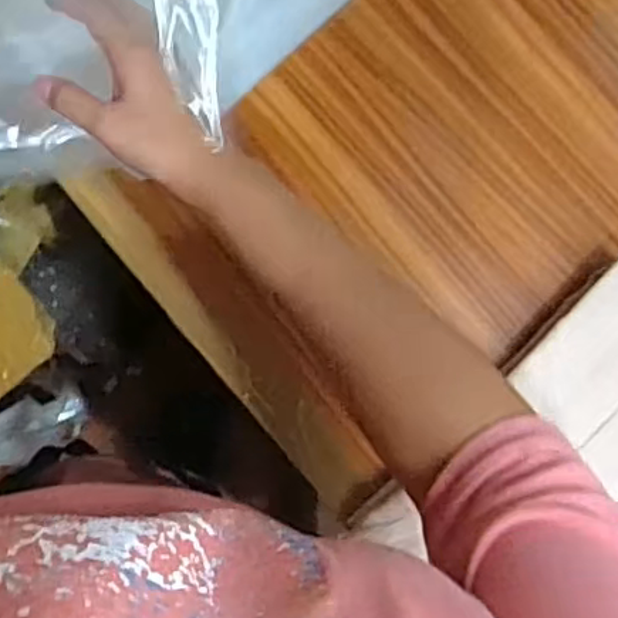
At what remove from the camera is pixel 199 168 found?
0.42 m

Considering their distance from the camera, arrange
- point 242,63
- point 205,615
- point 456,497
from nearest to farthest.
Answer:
point 205,615 → point 456,497 → point 242,63

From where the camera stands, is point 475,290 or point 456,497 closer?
point 456,497

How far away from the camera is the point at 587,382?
0.53 metres

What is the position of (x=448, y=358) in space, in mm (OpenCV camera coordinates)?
(64, 22, 376)

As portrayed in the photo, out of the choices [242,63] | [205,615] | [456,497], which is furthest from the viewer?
[242,63]

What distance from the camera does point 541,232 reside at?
0.57m

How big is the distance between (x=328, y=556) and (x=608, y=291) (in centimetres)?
32.0

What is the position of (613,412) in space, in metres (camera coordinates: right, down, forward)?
(0.197, 0.066, 0.535)

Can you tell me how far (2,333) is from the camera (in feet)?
1.70

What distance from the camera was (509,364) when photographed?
0.54 meters

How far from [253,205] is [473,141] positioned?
0.22m

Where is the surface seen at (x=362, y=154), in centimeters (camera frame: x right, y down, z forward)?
(3.7, -10.9, 55.8)

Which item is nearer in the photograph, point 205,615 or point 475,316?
point 205,615

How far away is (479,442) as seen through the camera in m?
0.35

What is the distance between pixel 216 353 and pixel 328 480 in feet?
0.36

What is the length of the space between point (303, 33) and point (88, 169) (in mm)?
177

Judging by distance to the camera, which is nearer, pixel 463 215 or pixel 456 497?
pixel 456 497

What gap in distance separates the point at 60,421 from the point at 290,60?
0.95 m

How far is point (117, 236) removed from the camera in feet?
1.72

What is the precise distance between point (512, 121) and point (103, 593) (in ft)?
1.48

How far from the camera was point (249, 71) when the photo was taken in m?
0.55

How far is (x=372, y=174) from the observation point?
0.56 meters
